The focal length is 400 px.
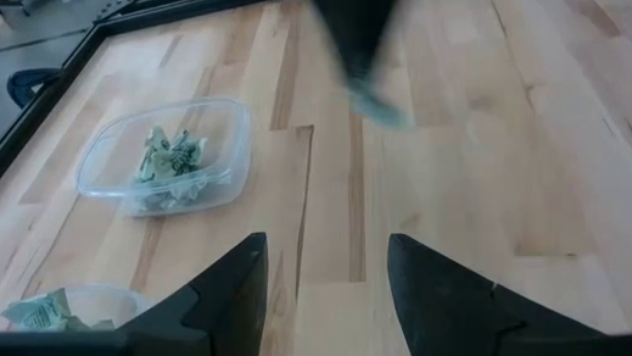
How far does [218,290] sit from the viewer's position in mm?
70

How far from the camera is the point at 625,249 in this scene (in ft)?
0.752

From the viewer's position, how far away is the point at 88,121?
1.483ft

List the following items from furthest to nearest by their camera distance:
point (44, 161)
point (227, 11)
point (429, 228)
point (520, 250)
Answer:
1. point (227, 11)
2. point (44, 161)
3. point (429, 228)
4. point (520, 250)

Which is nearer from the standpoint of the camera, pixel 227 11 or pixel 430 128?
pixel 430 128

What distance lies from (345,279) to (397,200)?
0.070 m

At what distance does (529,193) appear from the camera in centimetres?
26.6

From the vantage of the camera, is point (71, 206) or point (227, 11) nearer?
point (71, 206)

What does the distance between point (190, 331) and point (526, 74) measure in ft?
1.178

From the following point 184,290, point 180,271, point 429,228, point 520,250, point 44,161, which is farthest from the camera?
point 44,161

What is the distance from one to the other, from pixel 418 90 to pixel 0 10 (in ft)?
15.670

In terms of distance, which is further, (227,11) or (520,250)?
(227,11)

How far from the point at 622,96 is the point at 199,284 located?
34.6 centimetres

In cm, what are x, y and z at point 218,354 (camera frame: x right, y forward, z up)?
(-1.5, 5.9, -2.7)

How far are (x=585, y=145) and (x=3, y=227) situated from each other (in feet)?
1.641

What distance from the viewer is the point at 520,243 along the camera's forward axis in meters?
0.245

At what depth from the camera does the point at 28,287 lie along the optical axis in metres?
0.305

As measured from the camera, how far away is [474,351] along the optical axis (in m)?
0.066

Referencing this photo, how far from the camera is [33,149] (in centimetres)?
43.9

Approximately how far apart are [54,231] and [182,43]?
30.0 centimetres

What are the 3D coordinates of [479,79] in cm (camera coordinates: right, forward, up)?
(14.0, 34.9, 8.5)

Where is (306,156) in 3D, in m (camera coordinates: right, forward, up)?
(-0.009, 0.333, 0.018)

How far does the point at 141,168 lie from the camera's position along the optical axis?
340 millimetres
